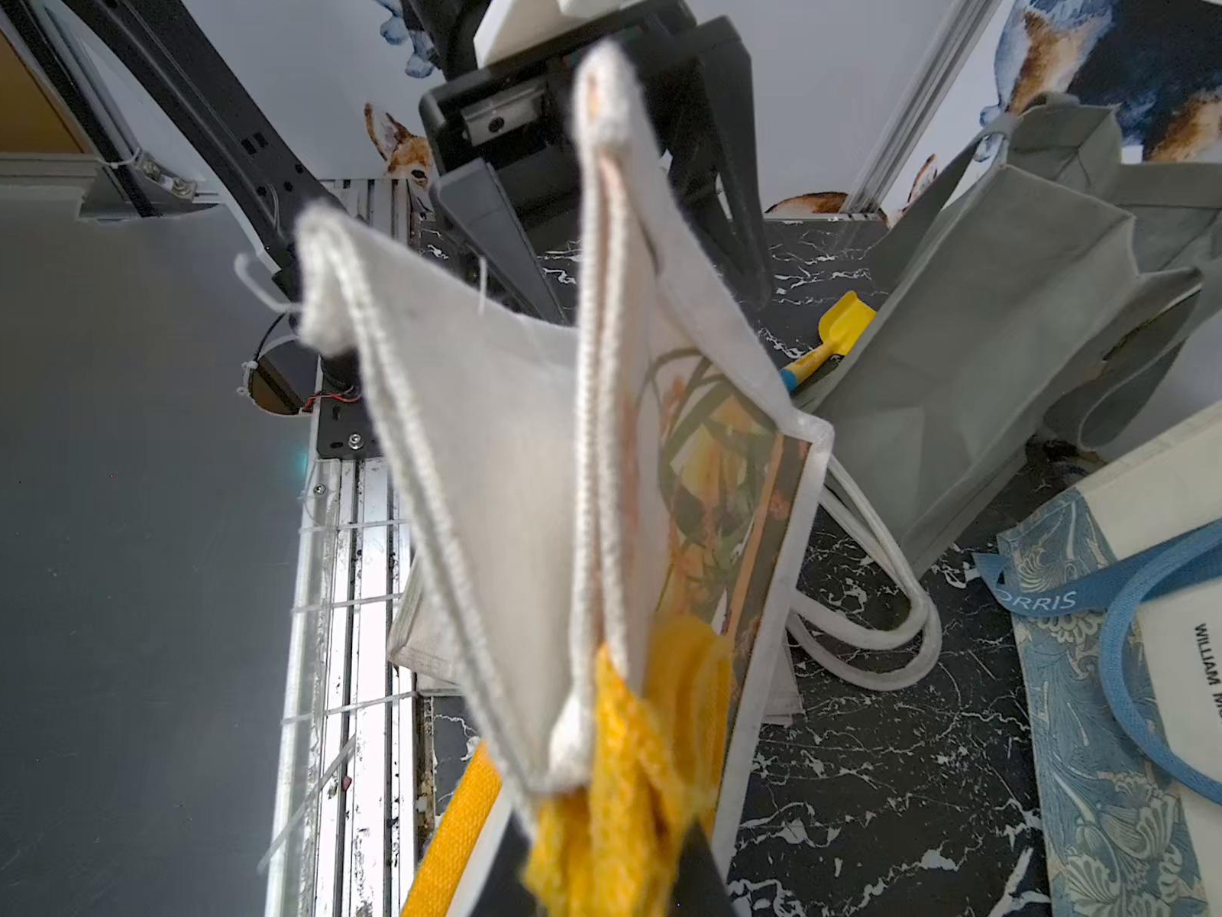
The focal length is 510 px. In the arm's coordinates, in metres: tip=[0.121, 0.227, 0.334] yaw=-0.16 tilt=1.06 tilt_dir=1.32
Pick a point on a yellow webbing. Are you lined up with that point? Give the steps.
Yellow webbing: at (629, 754)
Going straight down, the gripper lands at: (545, 813)
Offset right in the image ~ -0.003 m
Offset up in the image ~ -0.004 m
Image right, in the arm's axes = (cos(yaw), sin(yaw)) = (cos(-0.16), sin(-0.16)) = (0.987, -0.159)
Image up, in the arm's axes = (-sin(yaw), cos(yaw)) = (0.159, 0.987)
Move = offset right * image right + offset up * image up = -0.003 * (0.987, -0.159) + (-0.004) * (0.159, 0.987) = (-0.004, -0.003) m
New position = tip + move = (0.121, 0.227) + (-0.004, -0.003) = (0.117, 0.224) m
Length of the move = sqrt((-0.004)**2 + (-0.003)**2) = 0.005 m
Lined up (within 0.02 m)? 0.005 < 0.02, so yes
